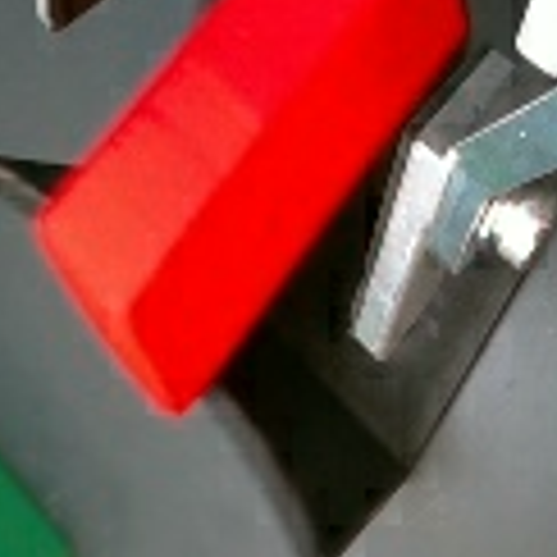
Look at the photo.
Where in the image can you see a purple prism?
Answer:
not in view
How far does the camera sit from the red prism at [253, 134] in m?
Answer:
0.151
